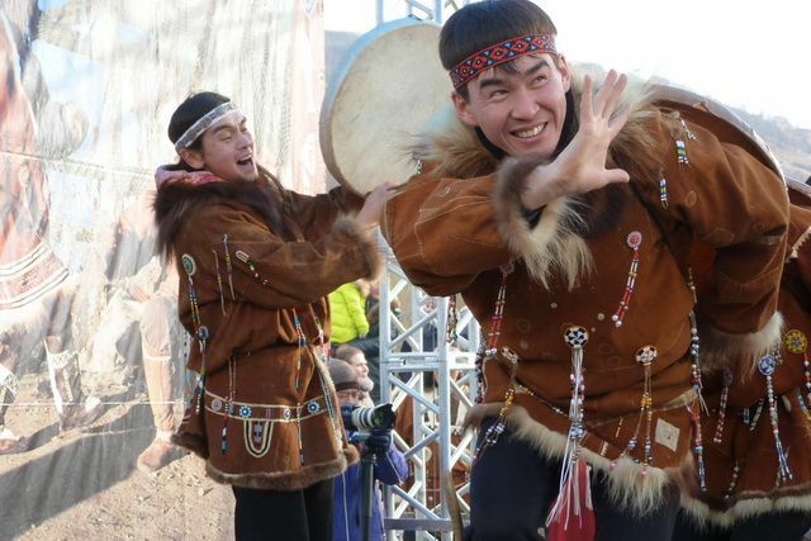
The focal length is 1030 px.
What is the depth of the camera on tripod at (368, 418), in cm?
373.7
